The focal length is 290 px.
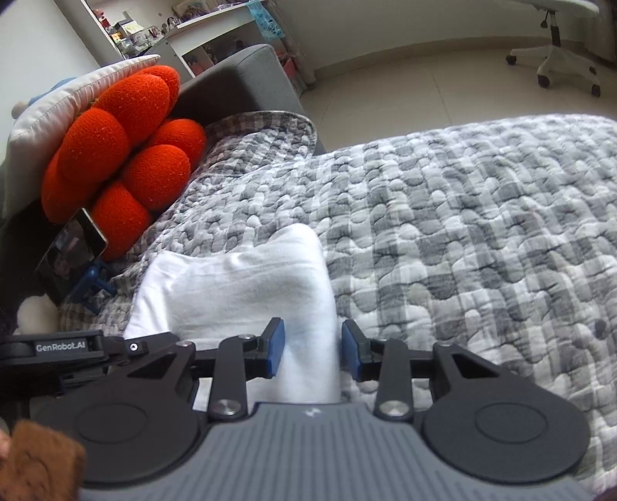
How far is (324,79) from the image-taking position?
1760mm

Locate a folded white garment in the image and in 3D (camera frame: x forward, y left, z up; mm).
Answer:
(239, 281), at (199, 50, -18)

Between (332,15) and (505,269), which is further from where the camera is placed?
(332,15)

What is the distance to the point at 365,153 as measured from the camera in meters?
0.286

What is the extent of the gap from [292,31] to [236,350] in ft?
6.836

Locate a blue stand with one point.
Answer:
[92,286]

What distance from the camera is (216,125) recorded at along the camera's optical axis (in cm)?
54.3

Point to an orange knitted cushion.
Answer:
[123, 150]

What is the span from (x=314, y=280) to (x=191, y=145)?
1.350 ft

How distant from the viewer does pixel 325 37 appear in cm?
150.6

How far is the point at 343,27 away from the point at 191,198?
177.9 centimetres

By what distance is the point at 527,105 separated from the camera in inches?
31.13

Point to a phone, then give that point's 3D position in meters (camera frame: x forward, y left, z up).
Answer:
[71,256], at (0.330, 0.370, -0.001)

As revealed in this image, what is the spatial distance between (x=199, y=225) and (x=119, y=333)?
0.183m

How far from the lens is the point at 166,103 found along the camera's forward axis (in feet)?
1.351

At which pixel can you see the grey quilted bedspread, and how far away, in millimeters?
(462, 231), 175 millimeters

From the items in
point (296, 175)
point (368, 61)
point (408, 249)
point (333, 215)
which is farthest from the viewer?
point (368, 61)

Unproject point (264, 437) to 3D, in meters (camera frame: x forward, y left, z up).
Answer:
(0.049, 0.009, -0.036)

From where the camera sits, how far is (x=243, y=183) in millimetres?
331

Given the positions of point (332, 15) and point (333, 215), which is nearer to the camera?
point (333, 215)

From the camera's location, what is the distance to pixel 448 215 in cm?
18.9

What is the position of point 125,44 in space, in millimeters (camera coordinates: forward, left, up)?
(790, 805, 926)
